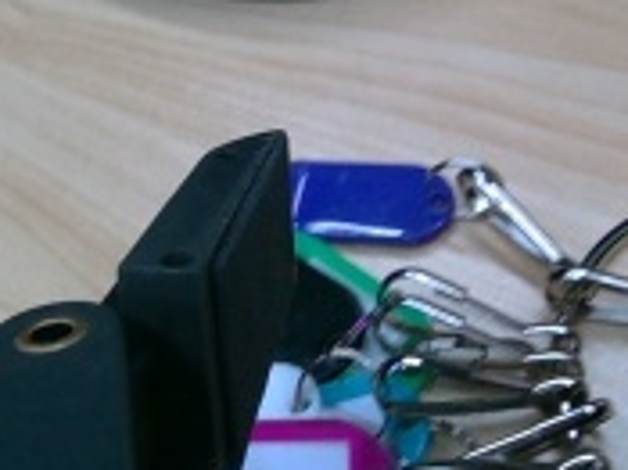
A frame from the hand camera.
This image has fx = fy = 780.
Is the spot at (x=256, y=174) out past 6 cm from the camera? yes
